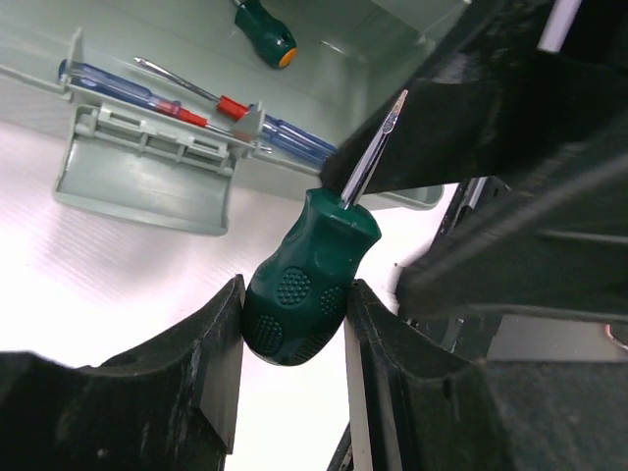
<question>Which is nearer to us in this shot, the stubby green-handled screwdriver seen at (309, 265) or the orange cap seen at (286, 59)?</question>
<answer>the stubby green-handled screwdriver</answer>
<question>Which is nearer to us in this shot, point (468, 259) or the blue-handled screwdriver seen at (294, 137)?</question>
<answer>point (468, 259)</answer>
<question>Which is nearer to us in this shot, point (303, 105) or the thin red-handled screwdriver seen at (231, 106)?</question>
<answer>the thin red-handled screwdriver seen at (231, 106)</answer>
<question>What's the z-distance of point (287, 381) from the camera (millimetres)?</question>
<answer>341 millimetres</answer>
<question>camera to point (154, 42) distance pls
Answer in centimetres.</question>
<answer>30.9 centimetres</answer>
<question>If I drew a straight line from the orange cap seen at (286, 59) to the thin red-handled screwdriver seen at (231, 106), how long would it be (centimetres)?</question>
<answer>7.3 centimetres</answer>
